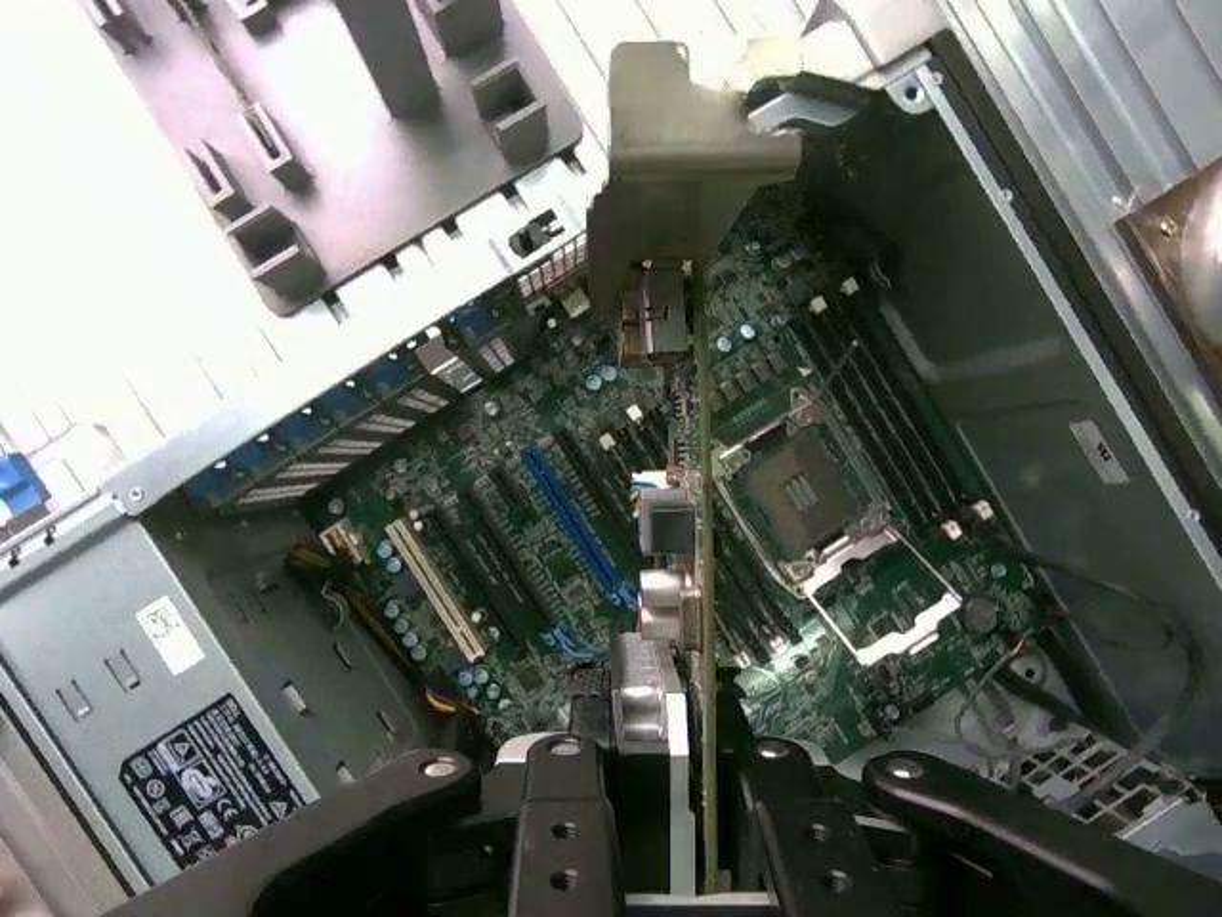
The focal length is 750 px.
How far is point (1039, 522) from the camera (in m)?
0.392
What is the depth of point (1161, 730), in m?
0.342
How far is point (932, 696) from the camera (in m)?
0.425
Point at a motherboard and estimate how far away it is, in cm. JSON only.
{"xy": [867, 593], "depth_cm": 42.2}
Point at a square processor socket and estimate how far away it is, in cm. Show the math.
Pixel: (795, 486)
Edges: (770, 449), (827, 541)
Apparent span = √((827 − 770)² + (541 − 449)²) = 108 px
Actual span ≈ 6.1 cm
Depth = focal length × actual span ÷ apparent span = 750 × 6.1 ÷ 108 = 42.4 cm
